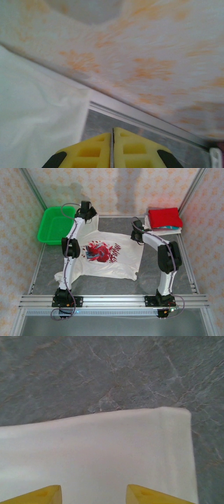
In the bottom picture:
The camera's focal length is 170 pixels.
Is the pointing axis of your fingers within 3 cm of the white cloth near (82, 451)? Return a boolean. True
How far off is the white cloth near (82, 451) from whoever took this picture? 15.7 cm.
